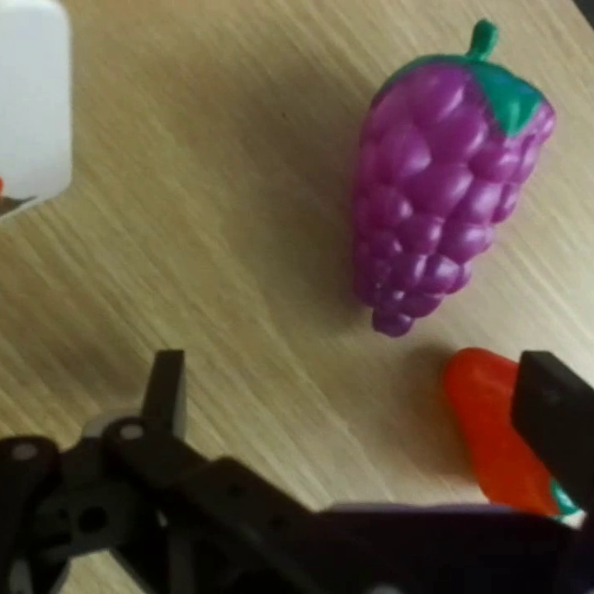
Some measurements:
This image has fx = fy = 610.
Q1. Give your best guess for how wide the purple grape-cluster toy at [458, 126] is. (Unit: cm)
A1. Roughly 4.5 centimetres.

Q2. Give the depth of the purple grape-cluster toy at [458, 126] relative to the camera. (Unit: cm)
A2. Roughly 15.0 centimetres.

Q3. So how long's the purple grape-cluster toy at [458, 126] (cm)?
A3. Roughly 6.8 centimetres.

